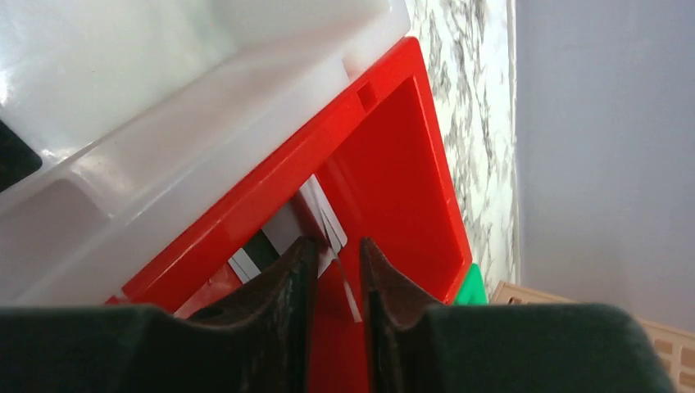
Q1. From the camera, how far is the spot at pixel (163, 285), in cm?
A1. roughly 6.9 centimeters

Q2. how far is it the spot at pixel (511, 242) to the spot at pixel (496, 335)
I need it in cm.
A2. roughly 52.2 centimeters

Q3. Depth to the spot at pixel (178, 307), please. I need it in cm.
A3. roughly 7.3 centimeters

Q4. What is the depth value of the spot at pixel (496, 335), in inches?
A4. roughly 1.2 inches

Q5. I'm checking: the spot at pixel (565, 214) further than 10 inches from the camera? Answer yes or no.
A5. yes

